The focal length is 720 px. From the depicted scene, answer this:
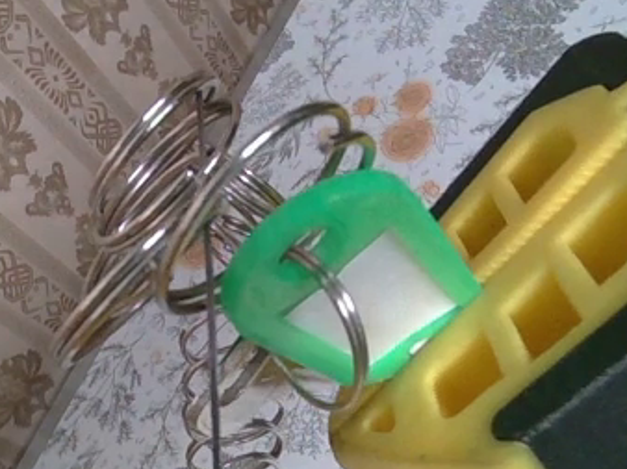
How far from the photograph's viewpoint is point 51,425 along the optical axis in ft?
1.77

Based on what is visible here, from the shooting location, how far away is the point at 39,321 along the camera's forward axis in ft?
1.81

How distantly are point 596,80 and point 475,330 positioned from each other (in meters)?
0.04

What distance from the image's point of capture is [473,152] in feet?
1.75

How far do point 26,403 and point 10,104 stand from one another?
23.8 centimetres

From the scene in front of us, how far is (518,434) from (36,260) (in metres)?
0.52

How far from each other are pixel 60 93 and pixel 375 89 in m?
0.25

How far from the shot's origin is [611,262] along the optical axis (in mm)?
88

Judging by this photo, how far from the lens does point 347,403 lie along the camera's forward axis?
10.6cm

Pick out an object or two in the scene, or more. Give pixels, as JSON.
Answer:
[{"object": "silvery split ring", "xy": [353, 329]}, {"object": "green key", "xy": [332, 275]}]

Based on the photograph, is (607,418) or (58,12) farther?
(58,12)

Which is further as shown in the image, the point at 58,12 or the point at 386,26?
the point at 386,26

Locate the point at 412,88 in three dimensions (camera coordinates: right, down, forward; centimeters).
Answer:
(7.5, -11.4, 59.1)

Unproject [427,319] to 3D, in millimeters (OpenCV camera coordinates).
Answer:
(15, 12, 99)

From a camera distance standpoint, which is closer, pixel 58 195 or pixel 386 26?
pixel 58 195

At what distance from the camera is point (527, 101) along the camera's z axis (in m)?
0.11

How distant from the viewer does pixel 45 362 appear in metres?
0.56

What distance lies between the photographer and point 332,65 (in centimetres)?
64.0
